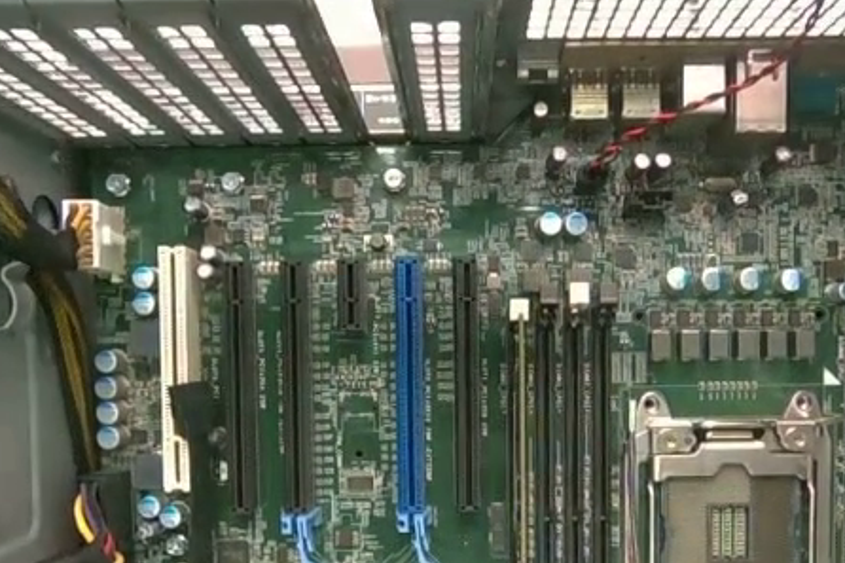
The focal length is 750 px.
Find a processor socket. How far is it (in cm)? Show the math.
Pixel: (726, 495)
Opposite edges: (624, 529), (828, 529)
Apparent size = 828 - 624 = 204 px
Physical size ~ 7.7 cm
Depth = focal length * physical size / apparent size = 750 * 7.7 / 204 = 28.3 cm
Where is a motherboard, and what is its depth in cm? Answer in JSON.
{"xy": [520, 372], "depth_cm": 27.2}
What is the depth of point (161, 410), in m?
0.275
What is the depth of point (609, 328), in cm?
26.7
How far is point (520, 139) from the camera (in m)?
0.272
